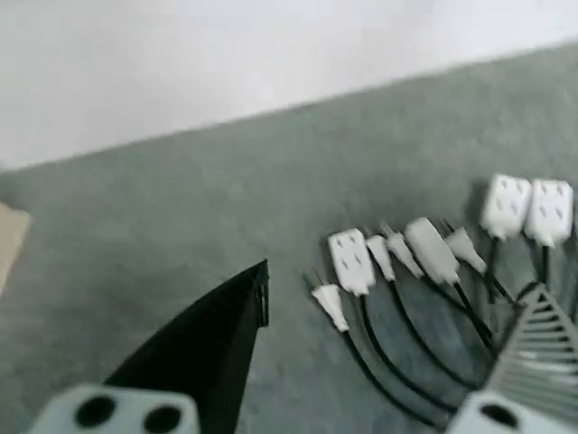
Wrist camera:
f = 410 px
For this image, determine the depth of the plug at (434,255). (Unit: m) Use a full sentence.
In this image, the depth of the plug at (434,255) is roughly 0.332 meters.
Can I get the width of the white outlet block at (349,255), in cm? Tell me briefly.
The white outlet block at (349,255) is roughly 3.0 centimeters across.
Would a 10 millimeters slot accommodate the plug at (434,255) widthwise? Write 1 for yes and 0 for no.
0
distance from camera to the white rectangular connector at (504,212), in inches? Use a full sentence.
Relative to the camera, the white rectangular connector at (504,212) sits at a depth of 13.5 inches.
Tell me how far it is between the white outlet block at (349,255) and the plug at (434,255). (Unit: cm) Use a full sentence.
distance from the white outlet block at (349,255) to the plug at (434,255) is roughly 6.9 centimeters
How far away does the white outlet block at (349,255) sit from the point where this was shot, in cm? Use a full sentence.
Measured from the camera, the white outlet block at (349,255) is 35.2 centimeters away.
